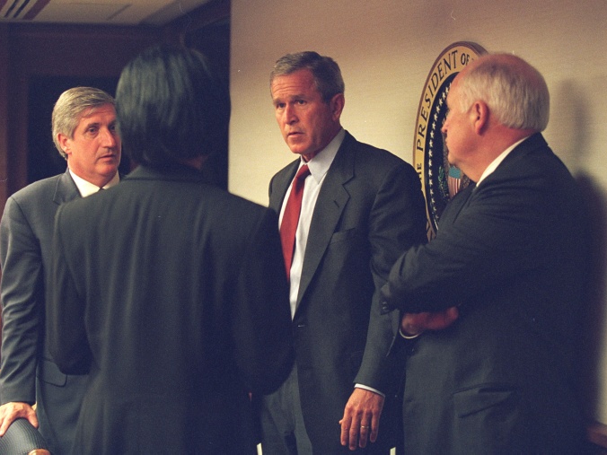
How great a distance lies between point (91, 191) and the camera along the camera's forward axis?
178 inches

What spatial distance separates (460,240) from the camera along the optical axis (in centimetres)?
354

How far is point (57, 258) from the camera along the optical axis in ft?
9.12

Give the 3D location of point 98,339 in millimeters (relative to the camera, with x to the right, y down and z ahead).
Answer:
(-370, 203, 2780)

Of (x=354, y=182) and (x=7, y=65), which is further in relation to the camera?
(x=7, y=65)

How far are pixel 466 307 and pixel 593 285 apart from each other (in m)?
0.43

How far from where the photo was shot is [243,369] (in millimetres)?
2734

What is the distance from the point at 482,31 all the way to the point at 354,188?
848mm

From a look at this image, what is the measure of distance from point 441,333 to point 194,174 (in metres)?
1.30

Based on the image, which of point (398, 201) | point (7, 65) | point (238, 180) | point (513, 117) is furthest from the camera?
point (7, 65)

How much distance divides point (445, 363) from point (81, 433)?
3.93 feet

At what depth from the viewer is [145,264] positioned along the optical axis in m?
2.67

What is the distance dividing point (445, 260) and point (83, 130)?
4.73 ft

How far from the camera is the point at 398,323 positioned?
4127mm

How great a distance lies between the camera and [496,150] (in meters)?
3.74

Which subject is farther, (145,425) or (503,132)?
(503,132)

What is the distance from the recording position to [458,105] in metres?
3.82

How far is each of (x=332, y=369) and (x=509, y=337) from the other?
95 centimetres

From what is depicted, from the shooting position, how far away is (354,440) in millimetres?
4350

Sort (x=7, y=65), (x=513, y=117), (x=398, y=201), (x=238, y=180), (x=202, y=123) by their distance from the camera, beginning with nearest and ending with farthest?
(x=202, y=123) < (x=513, y=117) < (x=398, y=201) < (x=238, y=180) < (x=7, y=65)

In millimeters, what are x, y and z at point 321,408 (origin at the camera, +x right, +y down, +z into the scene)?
(53, 524, 4457)

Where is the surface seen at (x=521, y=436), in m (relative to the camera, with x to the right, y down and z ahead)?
(0.50, 0.48, 3.55)

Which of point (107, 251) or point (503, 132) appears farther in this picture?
point (503, 132)
